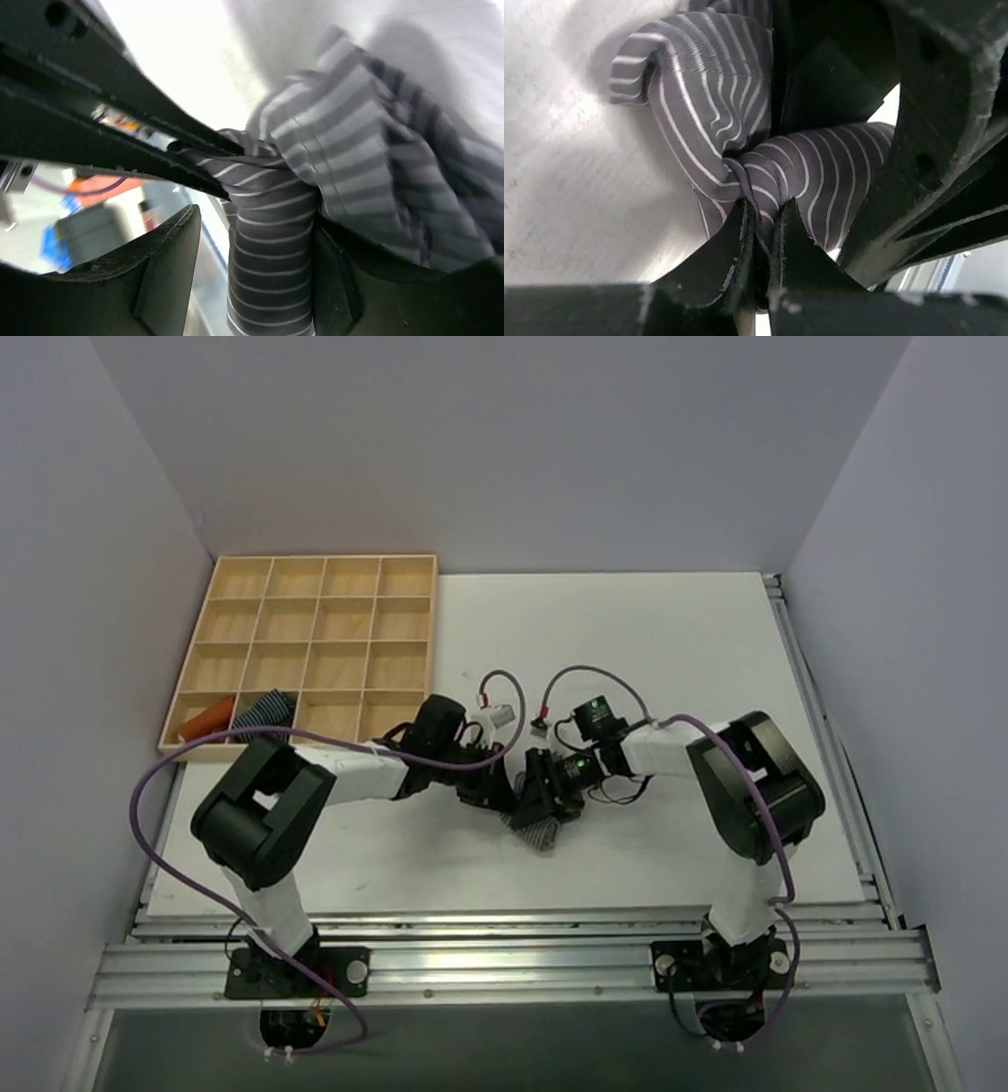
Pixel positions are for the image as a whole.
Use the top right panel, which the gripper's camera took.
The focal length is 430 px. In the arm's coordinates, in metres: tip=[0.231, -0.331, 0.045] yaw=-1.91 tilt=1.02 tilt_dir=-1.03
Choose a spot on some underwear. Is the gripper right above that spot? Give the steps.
Underwear: at (714, 95)
Spot straight below the gripper: (772, 203)
Offset right in the picture ≈ -0.018 m
Offset up in the picture ≈ 0.037 m
Picture right, in the arm's axes = (cos(yaw), sin(yaw)) = (cos(-1.91), sin(-1.91)) = (-0.333, -0.943)
Picture up, in the arm's axes = (-sin(yaw), cos(yaw)) = (0.943, -0.333)
Move = offset right * picture right + offset up * picture up = -0.018 * (-0.333, -0.943) + 0.037 * (0.943, -0.333) = (0.041, 0.005) m
New position = tip + move = (0.231, -0.331) + (0.041, 0.005) = (0.272, -0.326) m
Distance to move = sqrt(0.041^2 + 0.005^2) = 0.041 m
Lined up (within 0.02 m)? 0.041 >= 0.02, so no
